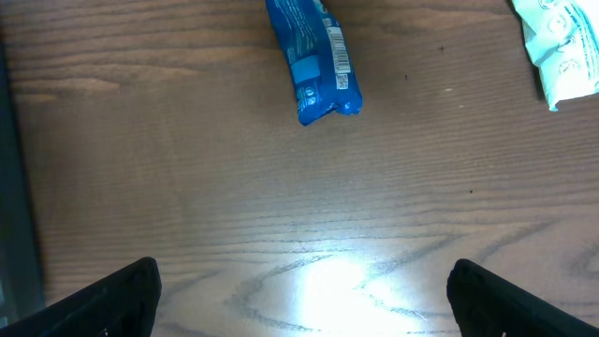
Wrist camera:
Q: What is the distance between the camera and pixel [373, 43]?
A: 26.3cm.
Q: distance camera pixel [377, 203]
A: 27.2cm.
Q: Check: pixel [331, 68] nearer than 60cm to camera? (Y/N)
A: Y.
Q: whether pixel [315, 157] is farther from the viewer than pixel [303, 32]
(Y/N)
A: Y.
Q: What distance is there between pixel [377, 203] and pixel [315, 157]?
A: 6.9cm.
Q: how far is pixel [428, 99] from pixel [303, 32] in real life
A: 12.1cm.
